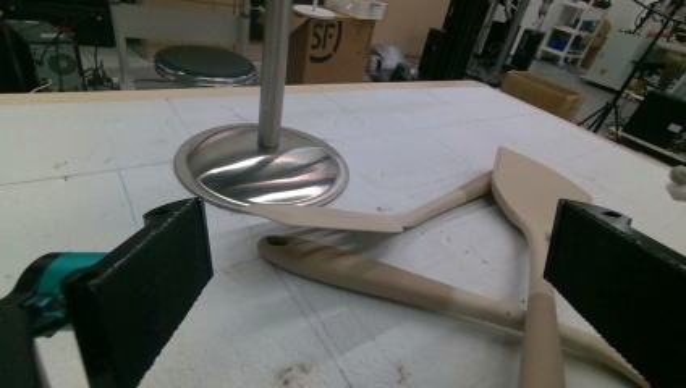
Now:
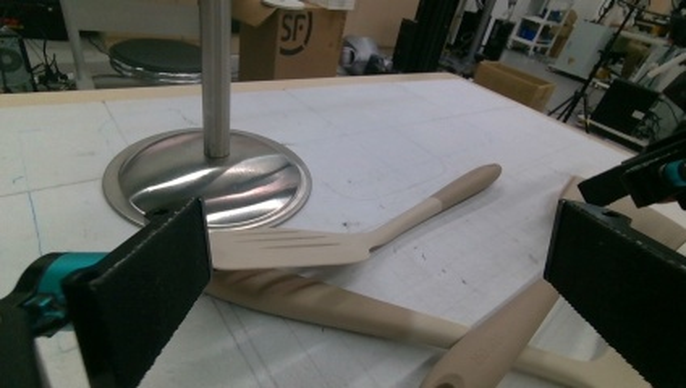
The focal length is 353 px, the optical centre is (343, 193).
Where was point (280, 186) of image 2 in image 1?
[322, 175]
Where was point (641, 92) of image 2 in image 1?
[678, 105]
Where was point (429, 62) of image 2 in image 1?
[455, 71]
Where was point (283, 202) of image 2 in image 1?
[325, 188]
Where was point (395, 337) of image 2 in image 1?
[423, 298]
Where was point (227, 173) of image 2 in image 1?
[278, 161]
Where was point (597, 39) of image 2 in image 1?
[632, 50]
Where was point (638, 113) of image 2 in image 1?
[674, 126]
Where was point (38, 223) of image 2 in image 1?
[128, 194]
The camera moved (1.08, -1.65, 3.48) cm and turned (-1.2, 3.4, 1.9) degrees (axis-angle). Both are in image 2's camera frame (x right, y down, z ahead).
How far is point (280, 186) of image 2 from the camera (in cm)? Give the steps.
Same point in image 1: (322, 175)
Lens distortion: small
Without the rotation = (322, 175) rotated by (1.2, -3.4, -1.9) degrees = (300, 169)
Parallax in x = 300 - 280 = 20 px
Pixels from centre = 300 - 343 = -43 px
Depth = (focal length * move right - pixels from centre * move ahead) / parallax = (353 * 1.08 - (-43) * 3.48) / 20 = (381.24 - (-149.64)) / 20 = 530.88 / 20 = 26.5 cm
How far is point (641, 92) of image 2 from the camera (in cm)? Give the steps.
Same point in image 1: (678, 105)
Lens distortion: small
Without the rotation = (678, 105) rotated by (1.2, -3.4, -1.9) degrees = (639, 92)
Parallax in x = 639 - 641 = -2 px, too small to triangulate
Depth ~ 249.0 cm
